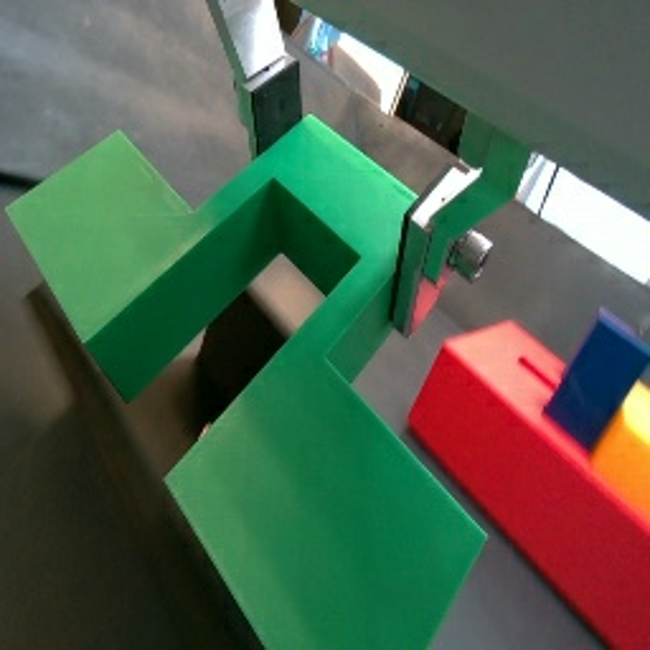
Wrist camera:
point x=384, y=257 depth from viewpoint: 0.124 metres.
sensor-to-point x=112, y=417 distance: 0.155 metres.
point x=85, y=534 depth (from camera): 0.124 metres.
estimated depth of point x=145, y=369: 0.138 metres.
farther item, point x=151, y=595 vs point x=295, y=445: Point x=151, y=595.
